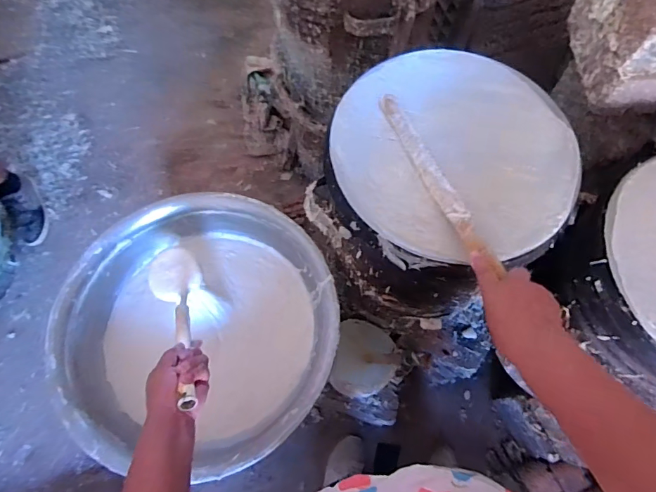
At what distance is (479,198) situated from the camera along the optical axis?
56.4cm

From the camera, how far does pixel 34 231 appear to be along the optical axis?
1.530m

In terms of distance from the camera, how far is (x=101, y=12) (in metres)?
1.850

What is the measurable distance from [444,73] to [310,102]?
0.472 metres

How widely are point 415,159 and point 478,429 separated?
1.019 m

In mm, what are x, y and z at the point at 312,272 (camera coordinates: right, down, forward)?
(-29, 54, 833)

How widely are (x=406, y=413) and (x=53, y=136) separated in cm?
166.6

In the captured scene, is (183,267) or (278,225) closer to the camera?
(183,267)

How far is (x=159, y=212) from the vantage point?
2.771 feet

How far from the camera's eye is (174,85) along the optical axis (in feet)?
5.756

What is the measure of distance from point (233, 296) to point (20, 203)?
1.148 m

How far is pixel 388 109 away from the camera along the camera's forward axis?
24.80 inches

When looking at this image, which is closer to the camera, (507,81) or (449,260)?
(449,260)

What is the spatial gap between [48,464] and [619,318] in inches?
62.97

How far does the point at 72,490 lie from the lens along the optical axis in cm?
126.9

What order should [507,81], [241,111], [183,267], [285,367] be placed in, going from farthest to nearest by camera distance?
[241,111], [285,367], [183,267], [507,81]

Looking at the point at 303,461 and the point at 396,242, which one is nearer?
the point at 396,242

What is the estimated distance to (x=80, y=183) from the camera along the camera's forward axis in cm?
163.2

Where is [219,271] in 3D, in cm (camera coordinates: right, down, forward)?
(-23.1, 5.6, 90.1)

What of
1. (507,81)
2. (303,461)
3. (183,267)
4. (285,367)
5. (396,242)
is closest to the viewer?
(396,242)

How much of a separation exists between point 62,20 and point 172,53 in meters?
0.503

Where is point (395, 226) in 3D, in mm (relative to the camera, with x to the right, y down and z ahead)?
(93, -26, 558)

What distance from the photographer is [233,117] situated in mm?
1728
